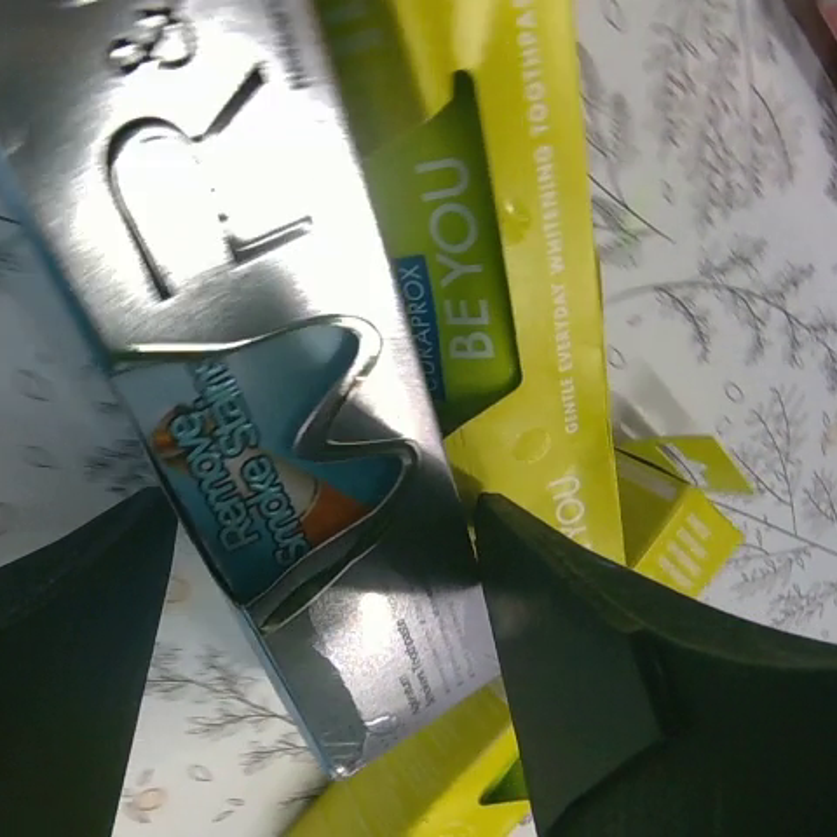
**Question:** State the lateral offset of the box at pixel (170, 140) with respect to the gripper tips. In cm, please. Tell me briefly.
**Answer:** Roughly 2.0 cm left.

